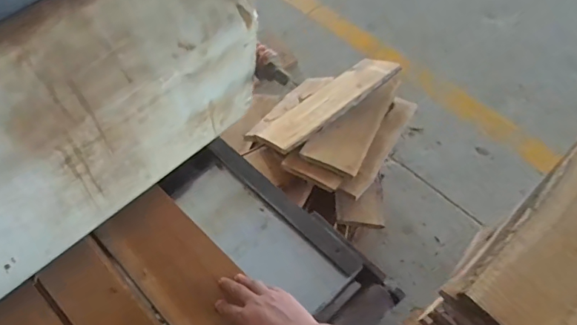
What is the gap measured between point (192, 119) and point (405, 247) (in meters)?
1.227

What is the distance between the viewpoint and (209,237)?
746 millimetres

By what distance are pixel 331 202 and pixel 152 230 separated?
85.9cm

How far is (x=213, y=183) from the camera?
32.85 inches

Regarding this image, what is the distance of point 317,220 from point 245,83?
26.7 centimetres

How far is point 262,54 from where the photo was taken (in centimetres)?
72.5

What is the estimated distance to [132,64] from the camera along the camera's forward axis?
1.745ft

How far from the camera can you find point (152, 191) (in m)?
0.763

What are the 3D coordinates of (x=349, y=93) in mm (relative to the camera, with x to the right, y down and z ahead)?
(202, -238, 1702)

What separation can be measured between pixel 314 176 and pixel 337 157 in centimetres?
9.8

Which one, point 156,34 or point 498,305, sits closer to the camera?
point 156,34

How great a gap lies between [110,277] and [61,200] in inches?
7.56

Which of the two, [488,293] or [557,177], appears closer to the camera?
[488,293]

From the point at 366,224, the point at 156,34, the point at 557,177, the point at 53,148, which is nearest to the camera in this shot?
the point at 53,148

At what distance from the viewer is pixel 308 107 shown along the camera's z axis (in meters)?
1.552

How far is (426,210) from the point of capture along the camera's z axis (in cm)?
180.8

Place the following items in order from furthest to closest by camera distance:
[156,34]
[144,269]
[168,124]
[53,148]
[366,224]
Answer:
[366,224]
[144,269]
[168,124]
[156,34]
[53,148]

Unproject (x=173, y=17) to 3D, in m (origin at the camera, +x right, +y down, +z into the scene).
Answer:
(-0.144, -0.177, 0.561)

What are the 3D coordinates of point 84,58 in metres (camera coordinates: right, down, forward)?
(-0.232, -0.119, 0.497)

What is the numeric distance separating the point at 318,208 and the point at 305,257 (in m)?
0.738

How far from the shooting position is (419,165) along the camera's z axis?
1.939m

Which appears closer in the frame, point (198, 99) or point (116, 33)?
point (116, 33)

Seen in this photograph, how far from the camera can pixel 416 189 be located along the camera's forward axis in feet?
6.053
